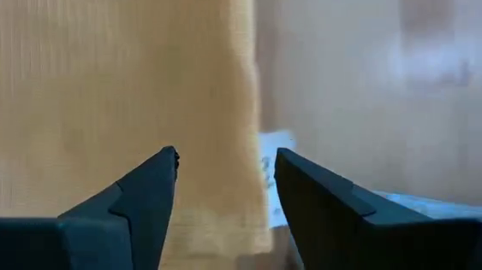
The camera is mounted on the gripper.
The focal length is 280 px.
If the gripper moves 2 cm forward, will its fingertips undershoot the cloth at (94, 72)?
Answer:
yes
With respect to the white label at (273, 140), is the cloth at (94, 72) on the right or the left as seen in the photo?
Answer:
left
To move away from the cloth at (94, 72), should the gripper go up or down in the image?
Answer:
down
I need the image direction: is the cloth at (94, 72) up or down from the white label at (273, 140) in this shot?
Answer:
up
